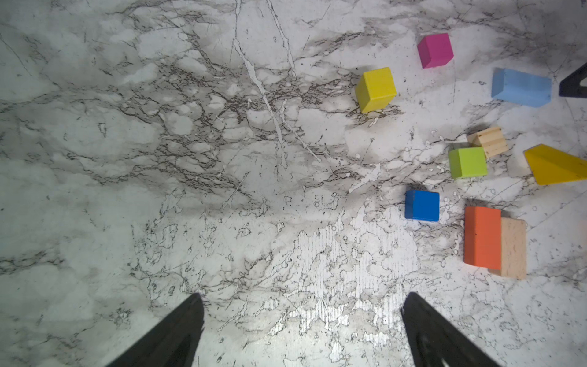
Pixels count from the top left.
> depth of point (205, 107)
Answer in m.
0.234 meters
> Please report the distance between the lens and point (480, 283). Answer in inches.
9.0 inches
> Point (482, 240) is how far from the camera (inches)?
8.7 inches
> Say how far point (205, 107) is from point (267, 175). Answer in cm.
10.2 centimeters
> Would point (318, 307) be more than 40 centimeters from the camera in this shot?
No
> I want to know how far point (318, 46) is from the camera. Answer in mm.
250 millimeters
